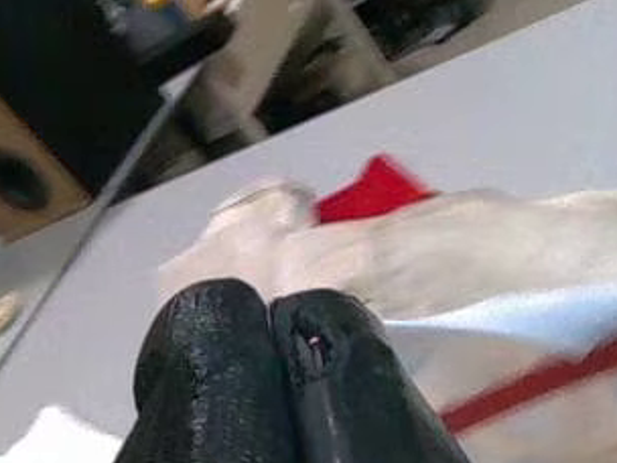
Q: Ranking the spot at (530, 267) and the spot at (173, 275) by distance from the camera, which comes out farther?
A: The spot at (173, 275).
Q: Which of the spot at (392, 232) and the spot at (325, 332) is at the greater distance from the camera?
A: The spot at (392, 232).
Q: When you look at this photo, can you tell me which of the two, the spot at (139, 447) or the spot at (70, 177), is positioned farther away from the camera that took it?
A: The spot at (70, 177).
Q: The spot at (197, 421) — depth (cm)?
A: 7 centimetres.
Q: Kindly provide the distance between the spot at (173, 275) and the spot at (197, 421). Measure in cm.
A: 57 centimetres.
